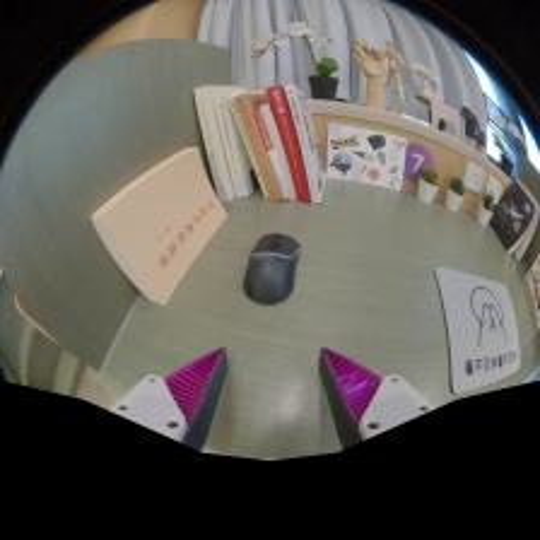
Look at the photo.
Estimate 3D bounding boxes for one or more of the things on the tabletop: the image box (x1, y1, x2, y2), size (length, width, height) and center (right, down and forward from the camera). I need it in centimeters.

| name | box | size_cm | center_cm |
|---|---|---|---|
| black computer mouse | [243, 234, 299, 304] | [9.1, 5.6, 3.8] | [0.5, -0.3, 26.0] |

